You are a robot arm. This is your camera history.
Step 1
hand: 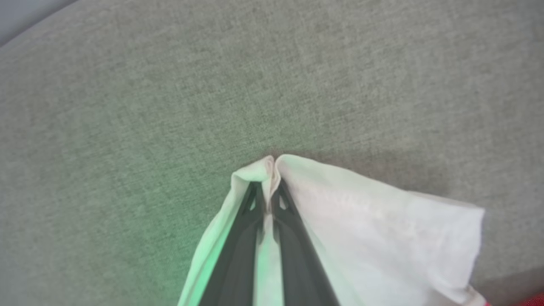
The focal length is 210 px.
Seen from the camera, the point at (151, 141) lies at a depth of 4.4 in.
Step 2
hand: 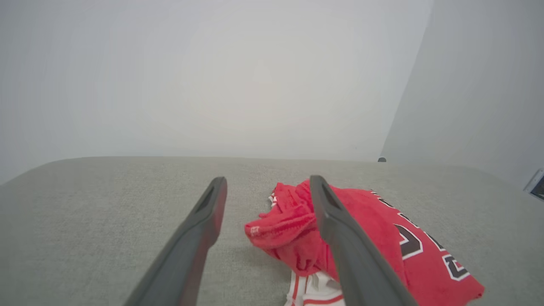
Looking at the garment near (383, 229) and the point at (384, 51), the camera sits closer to the garment near (383, 229).
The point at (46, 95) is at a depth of 18.9 in.
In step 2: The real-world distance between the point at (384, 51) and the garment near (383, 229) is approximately 21.6 in.
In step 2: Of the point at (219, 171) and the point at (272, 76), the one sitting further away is the point at (272, 76).
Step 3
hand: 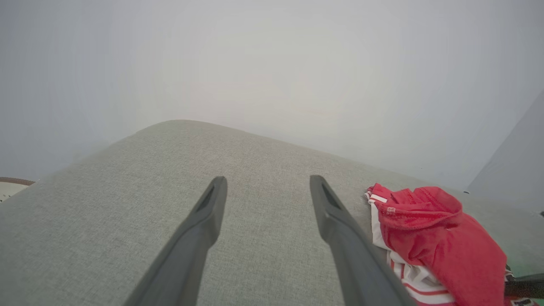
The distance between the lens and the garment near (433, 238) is 6.9 in.
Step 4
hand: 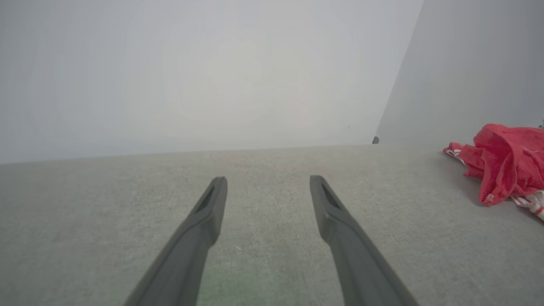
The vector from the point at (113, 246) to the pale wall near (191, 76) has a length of 12.8 in.
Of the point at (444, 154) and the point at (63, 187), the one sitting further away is the point at (444, 154).
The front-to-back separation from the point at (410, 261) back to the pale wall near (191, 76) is 9.5 in.
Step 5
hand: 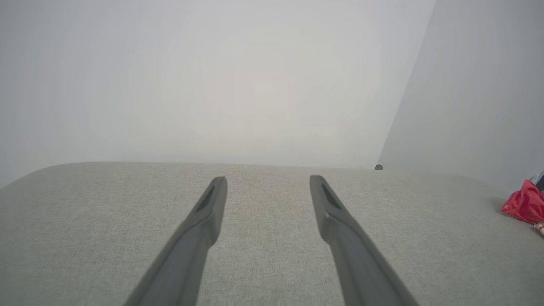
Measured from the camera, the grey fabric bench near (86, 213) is 10.8 in away.
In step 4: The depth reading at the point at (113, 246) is 6.1 in.
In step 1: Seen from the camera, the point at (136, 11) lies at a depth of 4.0 in.
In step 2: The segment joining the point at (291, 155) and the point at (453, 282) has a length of 19.9 in.
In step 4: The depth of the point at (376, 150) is 13.0 in.
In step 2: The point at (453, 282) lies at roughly 6.8 in from the camera.
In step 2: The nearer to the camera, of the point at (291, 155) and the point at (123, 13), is the point at (123, 13).
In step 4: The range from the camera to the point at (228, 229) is 6.9 in.
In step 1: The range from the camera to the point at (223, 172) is 4.3 in.
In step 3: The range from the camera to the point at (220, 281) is 7.6 in.
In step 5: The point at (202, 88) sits 21.0 in from the camera.
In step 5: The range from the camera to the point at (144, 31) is 18.0 in.
